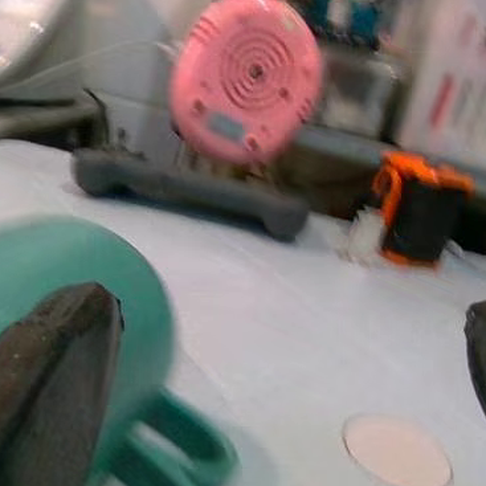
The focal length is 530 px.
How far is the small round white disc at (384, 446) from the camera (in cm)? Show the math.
Real size ~ 4.9 cm
Edges: (344, 430), (452, 473)
Apparent size = sqrt((452 - 344)**2 + (473 - 430)**2) = 116 px
Depth = focal length * real size / apparent size = 530 * 4.9 / 116 = 22.4 cm
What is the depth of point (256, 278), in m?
0.38
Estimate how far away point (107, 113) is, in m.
0.94
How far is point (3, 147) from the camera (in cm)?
55.2
